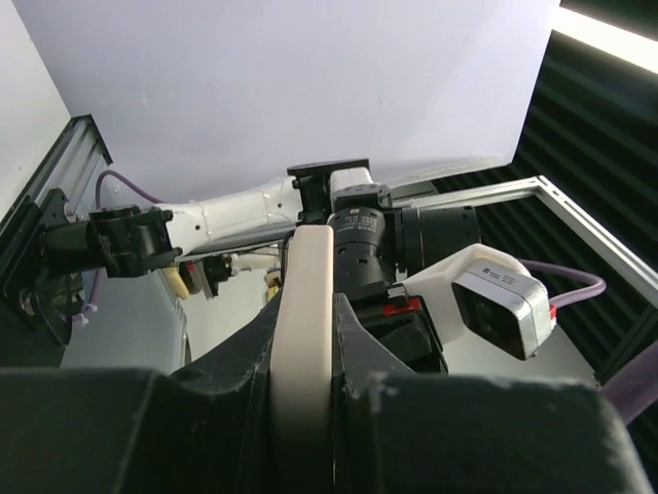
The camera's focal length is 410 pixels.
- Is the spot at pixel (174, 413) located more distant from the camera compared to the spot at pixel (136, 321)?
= No
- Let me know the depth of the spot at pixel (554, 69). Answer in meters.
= 2.620
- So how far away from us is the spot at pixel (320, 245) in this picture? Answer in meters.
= 0.120
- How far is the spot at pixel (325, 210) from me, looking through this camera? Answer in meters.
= 0.594
